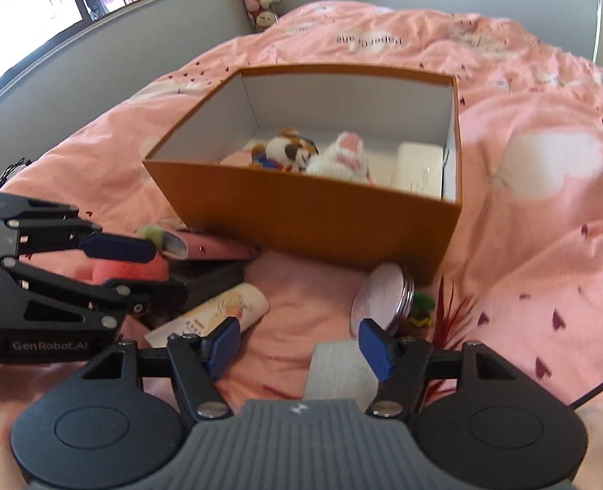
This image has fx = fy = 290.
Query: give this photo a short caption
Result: robot gripper over a cluttered pink bed
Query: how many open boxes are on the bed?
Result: there's one open box.
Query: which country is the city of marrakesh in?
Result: morocco
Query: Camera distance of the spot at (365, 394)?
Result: 17.1 centimetres
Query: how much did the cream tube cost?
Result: can't tell from a photo
